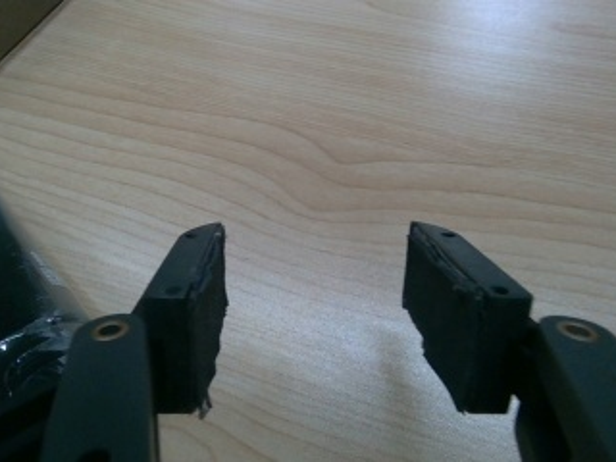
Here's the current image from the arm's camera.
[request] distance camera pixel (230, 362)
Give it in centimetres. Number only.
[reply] 13.7
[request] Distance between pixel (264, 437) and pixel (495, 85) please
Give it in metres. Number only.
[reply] 0.172
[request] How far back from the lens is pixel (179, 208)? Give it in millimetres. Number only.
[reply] 170
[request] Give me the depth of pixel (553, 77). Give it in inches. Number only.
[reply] 7.5
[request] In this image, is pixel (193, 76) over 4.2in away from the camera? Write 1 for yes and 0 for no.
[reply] 1
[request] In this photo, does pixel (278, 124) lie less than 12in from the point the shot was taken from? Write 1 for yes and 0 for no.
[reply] 1
